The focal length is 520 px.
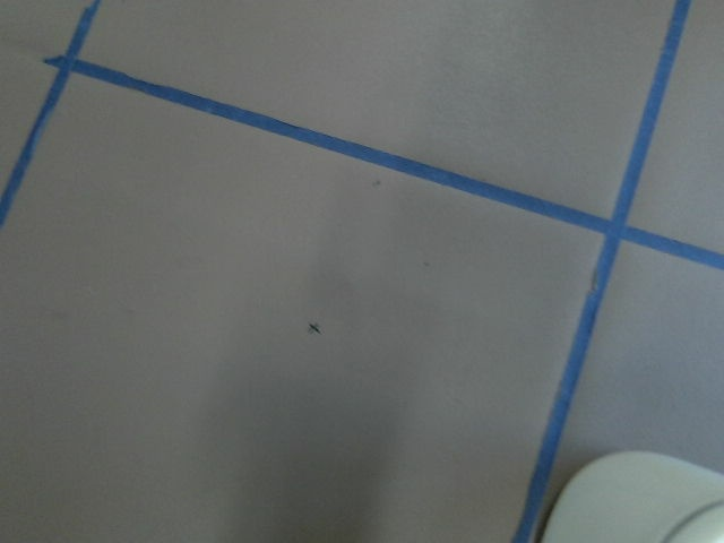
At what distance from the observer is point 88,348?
0.354m

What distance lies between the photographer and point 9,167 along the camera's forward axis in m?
0.373

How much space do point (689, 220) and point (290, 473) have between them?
1.023 feet

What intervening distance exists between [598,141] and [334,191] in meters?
0.183

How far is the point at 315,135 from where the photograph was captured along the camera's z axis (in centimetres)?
36.5

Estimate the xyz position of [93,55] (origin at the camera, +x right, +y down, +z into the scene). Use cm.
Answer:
(-19.7, -15.6, 38.1)

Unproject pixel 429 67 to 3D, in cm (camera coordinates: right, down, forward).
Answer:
(4.6, -14.2, 36.8)

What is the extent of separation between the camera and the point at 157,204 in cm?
36.4

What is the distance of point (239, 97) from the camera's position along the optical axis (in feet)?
1.219

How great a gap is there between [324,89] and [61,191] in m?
0.199

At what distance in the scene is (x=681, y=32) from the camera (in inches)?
14.27

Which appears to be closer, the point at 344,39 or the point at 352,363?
the point at 352,363

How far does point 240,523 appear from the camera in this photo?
337 mm

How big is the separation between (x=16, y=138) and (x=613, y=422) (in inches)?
17.89

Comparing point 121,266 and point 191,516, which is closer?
point 191,516

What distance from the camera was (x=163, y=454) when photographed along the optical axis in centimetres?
34.4

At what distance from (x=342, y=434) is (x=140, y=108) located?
0.268 m

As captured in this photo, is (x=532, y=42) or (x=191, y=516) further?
(x=532, y=42)

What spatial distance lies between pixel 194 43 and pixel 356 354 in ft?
0.826

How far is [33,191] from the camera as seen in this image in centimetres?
37.0

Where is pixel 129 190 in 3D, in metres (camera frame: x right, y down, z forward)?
(-0.164, -0.055, 0.366)
